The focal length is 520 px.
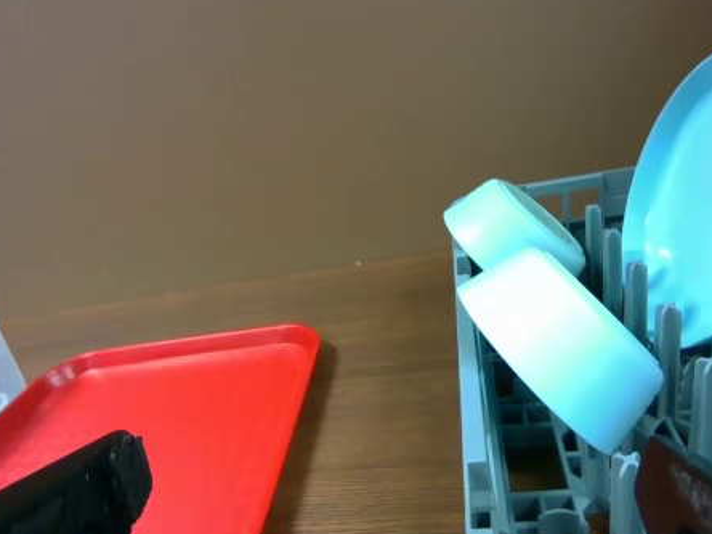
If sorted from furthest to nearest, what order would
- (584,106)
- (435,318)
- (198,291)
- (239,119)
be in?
(198,291) > (239,119) > (584,106) > (435,318)

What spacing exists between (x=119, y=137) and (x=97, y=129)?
0.087 feet

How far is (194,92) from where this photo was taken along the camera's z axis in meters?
0.586

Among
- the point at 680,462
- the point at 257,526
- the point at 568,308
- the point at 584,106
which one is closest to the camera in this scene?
the point at 680,462

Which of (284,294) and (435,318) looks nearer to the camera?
(435,318)

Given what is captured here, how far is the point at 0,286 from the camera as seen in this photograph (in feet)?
2.422

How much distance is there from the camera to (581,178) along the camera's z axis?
0.454 meters

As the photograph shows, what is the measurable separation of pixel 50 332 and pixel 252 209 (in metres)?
0.305

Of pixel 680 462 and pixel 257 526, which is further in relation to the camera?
pixel 257 526

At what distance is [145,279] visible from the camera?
2.307 feet

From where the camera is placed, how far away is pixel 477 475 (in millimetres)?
193

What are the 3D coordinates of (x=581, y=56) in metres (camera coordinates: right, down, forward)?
(0.231, -0.215, 0.517)

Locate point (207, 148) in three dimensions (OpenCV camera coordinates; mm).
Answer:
(-170, -137, 613)

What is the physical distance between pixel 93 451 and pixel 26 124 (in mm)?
675

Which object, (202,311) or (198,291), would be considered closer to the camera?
(202,311)

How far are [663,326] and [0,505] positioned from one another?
0.965 feet

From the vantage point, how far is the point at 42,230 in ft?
2.268

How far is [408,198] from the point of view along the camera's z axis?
60.6cm

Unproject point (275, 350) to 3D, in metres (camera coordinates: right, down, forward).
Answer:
(-0.076, 0.079, 0.499)

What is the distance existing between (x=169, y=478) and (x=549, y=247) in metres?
0.314

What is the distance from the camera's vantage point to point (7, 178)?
66.6 centimetres

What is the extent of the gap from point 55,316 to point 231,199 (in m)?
0.306

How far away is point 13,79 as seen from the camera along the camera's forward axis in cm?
60.9
